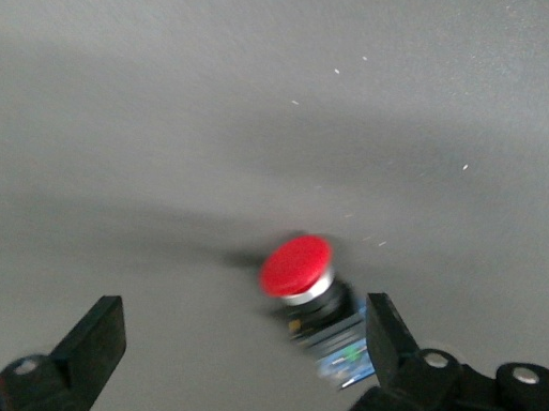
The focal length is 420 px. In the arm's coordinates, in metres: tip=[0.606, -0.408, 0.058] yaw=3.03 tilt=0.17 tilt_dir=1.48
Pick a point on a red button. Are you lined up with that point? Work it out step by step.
Red button: at (292, 270)
Going straight down, the gripper lands at: (253, 245)
Error right in the image ~ 0.021 m
Error up in the image ~ -0.002 m
Image right, in the arm's axes = (cos(yaw), sin(yaw)) = (cos(3.03), sin(3.03)) = (-0.994, 0.111)
Image up, in the arm's axes = (-sin(yaw), cos(yaw)) = (-0.111, -0.994)
Move = error right * image right + error up * image up = 0.021 * (-0.994, 0.111) + (-0.002) * (-0.111, -0.994) = (-0.021, 0.004) m
Target = tip + move = (0.606, -0.408) + (-0.021, 0.004) = (0.585, -0.404) m
Distance to move = sqrt((-0.021)**2 + 0.004**2) = 0.021 m
Lined up (within 0.02 m)? 0.021 >= 0.02, so no
